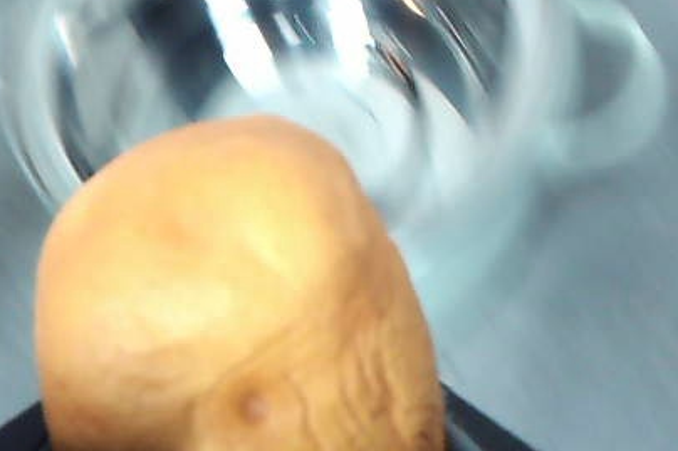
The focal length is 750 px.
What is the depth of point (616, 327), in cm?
38.5
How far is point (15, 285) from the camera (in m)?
0.46
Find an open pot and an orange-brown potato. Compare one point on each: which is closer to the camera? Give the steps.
Open pot: pixel (287, 34), depth ≈ 40.9 cm
Orange-brown potato: pixel (245, 435), depth ≈ 8.7 cm
Compare the depths: 8.7 < 40.9
Closer: orange-brown potato
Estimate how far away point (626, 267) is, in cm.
39.4
